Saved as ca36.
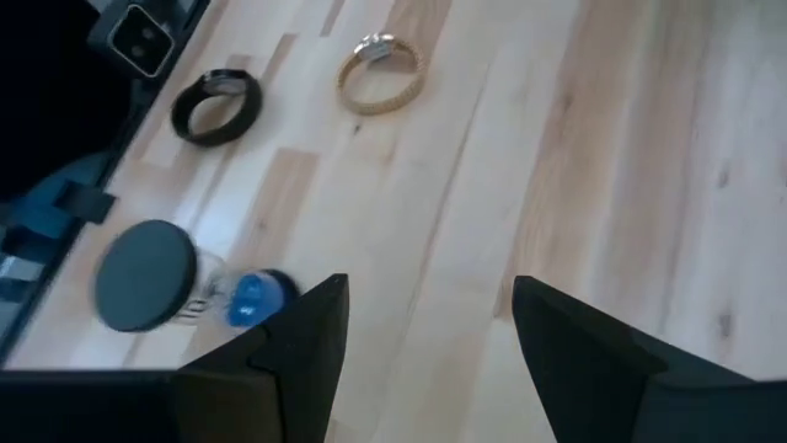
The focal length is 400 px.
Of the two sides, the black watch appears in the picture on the left.
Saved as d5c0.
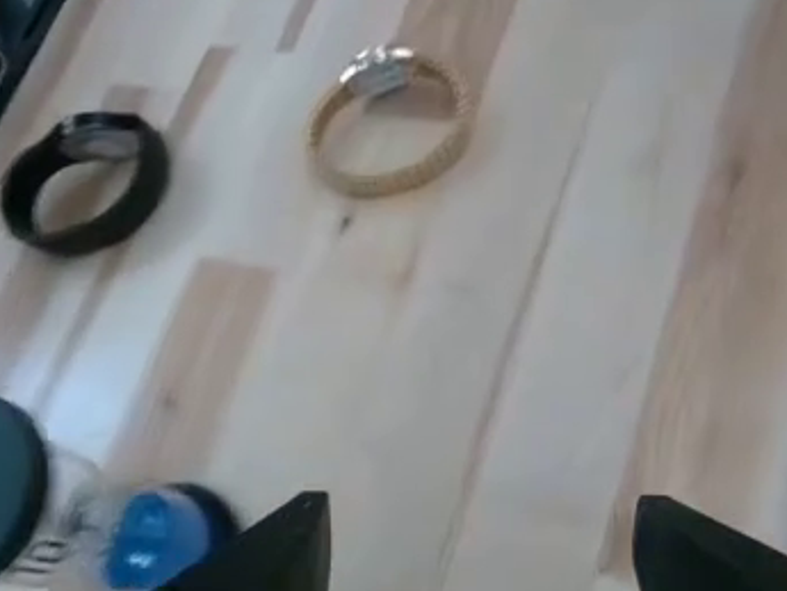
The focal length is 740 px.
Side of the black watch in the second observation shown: left.
